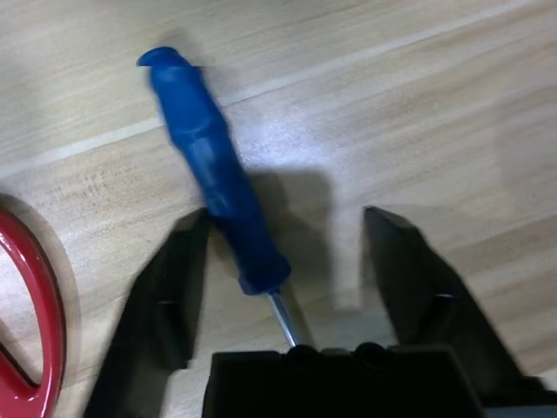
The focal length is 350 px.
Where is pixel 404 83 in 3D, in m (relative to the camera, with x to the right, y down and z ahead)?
(0.047, -0.048, 0.126)

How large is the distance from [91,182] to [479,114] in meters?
0.145

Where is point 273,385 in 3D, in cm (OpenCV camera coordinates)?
(-0.1, 3.0, 6.0)

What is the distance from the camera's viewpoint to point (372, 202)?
12.9 cm

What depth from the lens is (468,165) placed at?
0.418 ft

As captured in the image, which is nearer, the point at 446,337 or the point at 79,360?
the point at 446,337

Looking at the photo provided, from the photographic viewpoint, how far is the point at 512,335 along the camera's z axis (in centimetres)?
13.5

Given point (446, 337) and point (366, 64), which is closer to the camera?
point (446, 337)

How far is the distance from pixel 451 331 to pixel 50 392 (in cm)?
13.3

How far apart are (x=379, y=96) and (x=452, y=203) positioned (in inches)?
1.92

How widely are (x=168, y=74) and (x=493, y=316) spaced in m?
0.150

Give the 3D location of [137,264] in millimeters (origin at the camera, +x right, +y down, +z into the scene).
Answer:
(-52, 19, 127)

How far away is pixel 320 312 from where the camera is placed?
13.0cm

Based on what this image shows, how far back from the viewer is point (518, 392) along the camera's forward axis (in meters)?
0.062

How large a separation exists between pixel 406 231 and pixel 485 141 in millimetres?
59

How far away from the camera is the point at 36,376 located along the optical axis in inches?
5.03

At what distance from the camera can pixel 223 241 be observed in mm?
129

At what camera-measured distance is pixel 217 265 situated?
0.129 m

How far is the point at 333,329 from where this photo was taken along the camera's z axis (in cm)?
13.1

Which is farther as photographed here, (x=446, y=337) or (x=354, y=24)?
(x=354, y=24)
